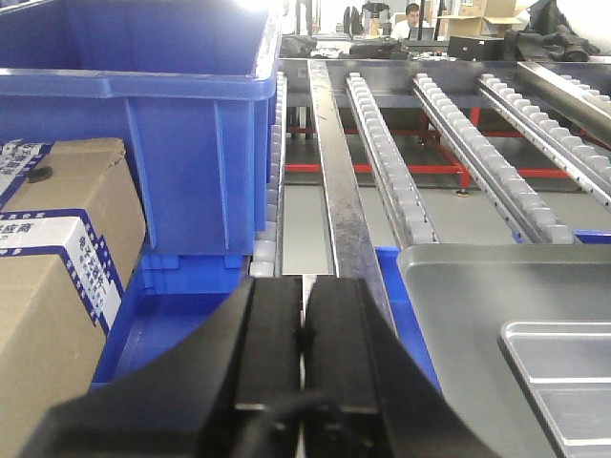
what is distance of the surface at <484, 348> to the camera
(Unit: cm) Just the number.
Answer: 35.8
Which is nearer to us in this shot, the surface at <282, 392> or the surface at <78, 371>?
Answer: surface at <282, 392>
How far into the scene is the surface at <69, 282>, counting from the camera? (Unit: cm) Just the number.
Answer: 28.8
